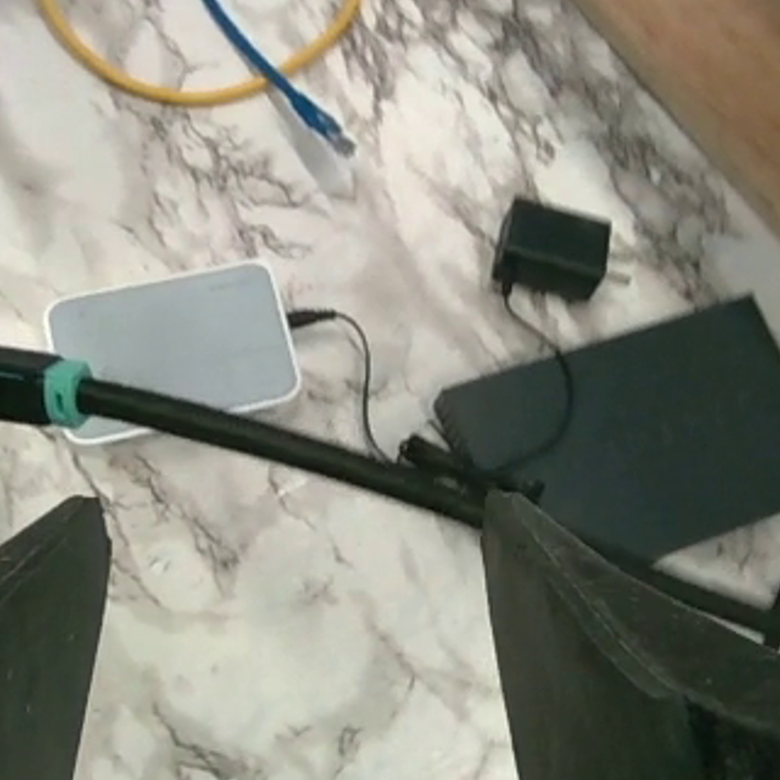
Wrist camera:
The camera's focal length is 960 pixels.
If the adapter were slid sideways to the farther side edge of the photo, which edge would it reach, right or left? Left
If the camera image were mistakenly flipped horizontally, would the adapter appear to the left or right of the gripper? Left
